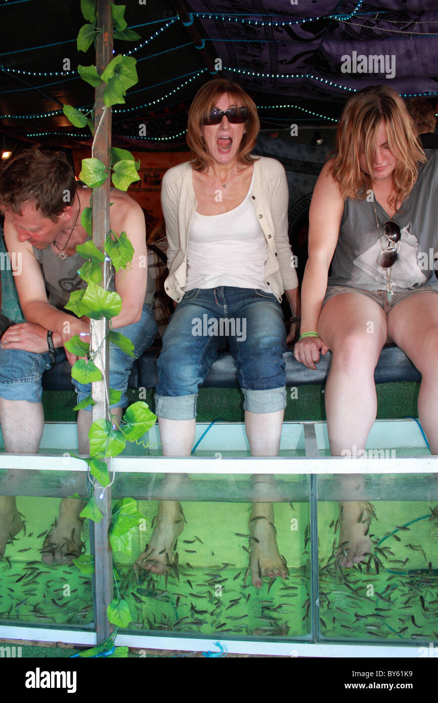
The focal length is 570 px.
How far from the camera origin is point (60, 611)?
4.64 feet

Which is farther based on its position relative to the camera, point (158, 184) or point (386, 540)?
point (158, 184)

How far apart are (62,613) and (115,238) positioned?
93 cm

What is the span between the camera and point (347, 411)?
149 cm

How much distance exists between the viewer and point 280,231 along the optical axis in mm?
2043

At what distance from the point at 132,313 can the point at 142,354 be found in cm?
33

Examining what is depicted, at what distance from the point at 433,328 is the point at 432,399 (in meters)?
0.20

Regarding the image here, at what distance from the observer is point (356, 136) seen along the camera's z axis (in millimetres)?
1692

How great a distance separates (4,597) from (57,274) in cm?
105

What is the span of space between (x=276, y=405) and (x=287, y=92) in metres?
2.12

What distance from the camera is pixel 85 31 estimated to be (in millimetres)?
1289

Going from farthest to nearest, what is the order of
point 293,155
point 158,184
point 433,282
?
point 158,184, point 293,155, point 433,282

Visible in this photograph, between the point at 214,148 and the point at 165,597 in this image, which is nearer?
the point at 165,597

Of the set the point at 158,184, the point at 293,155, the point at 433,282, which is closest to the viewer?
the point at 433,282

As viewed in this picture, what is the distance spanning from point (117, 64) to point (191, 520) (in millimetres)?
1072

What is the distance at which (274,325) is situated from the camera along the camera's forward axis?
70.1 inches

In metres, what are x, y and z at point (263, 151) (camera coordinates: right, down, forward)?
(0.22, -1.00, 2.85)

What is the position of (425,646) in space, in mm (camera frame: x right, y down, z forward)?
(465, 665, 1282)

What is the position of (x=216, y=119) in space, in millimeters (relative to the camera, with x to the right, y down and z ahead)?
(-9, -793, 1941)

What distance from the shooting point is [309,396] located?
6.81 ft

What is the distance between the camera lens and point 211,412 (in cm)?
214

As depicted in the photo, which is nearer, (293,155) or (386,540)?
(386,540)
